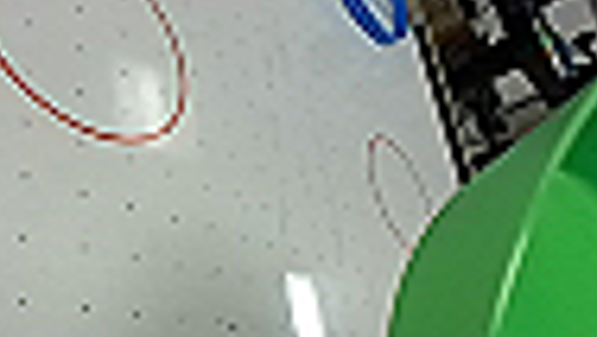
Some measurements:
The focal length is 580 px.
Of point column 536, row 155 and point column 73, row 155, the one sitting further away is point column 73, row 155.
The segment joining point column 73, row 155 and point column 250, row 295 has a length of 103 mm.
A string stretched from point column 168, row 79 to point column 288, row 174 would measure 94 mm.
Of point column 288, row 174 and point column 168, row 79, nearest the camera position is point column 168, row 79.
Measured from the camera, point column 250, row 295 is 275 mm away.
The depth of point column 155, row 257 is 239 mm.
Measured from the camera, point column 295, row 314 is 297 mm away.
